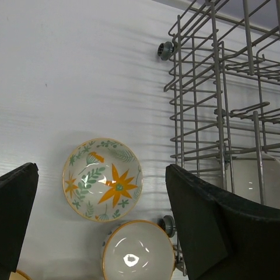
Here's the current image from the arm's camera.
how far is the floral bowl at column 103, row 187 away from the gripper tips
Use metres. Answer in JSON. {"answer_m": 0.231}
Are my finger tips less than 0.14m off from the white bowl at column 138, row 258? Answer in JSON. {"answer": false}
